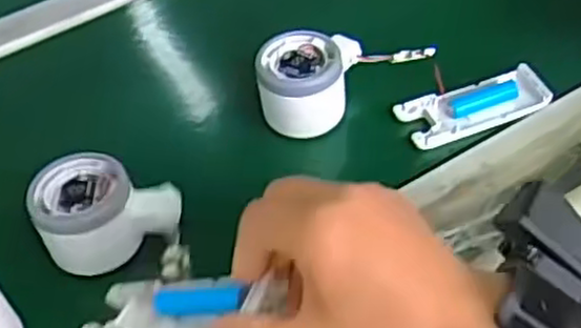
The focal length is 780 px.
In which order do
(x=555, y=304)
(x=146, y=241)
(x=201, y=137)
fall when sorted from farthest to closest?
(x=201, y=137), (x=146, y=241), (x=555, y=304)

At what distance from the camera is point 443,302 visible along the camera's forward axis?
0.319 meters

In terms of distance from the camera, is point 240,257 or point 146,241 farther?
point 146,241

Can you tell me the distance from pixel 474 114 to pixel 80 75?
329 mm

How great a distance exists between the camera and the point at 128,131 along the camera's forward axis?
2.150 feet

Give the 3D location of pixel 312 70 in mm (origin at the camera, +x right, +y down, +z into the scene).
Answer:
(15, -62, 515)

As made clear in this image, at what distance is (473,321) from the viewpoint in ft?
1.038

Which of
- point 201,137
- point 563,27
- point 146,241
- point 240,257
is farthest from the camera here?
point 563,27

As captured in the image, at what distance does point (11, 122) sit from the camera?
0.652 m

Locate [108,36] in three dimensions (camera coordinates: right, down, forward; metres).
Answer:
(-0.151, -0.106, 0.653)

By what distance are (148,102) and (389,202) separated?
1.149 feet

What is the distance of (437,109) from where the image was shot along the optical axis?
0.536 m

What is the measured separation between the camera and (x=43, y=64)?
25.60 inches

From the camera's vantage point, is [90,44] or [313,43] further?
[90,44]

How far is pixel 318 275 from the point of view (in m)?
0.325

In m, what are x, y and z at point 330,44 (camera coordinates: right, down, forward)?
(0.027, -0.081, 0.527)

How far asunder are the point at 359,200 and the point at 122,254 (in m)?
0.199

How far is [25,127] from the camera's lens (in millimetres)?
654

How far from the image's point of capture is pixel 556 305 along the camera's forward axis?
31.4 cm

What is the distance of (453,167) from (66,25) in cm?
34.8

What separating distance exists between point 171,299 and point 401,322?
0.445 feet

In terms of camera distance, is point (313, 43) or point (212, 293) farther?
point (313, 43)

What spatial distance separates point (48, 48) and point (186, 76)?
0.114 m
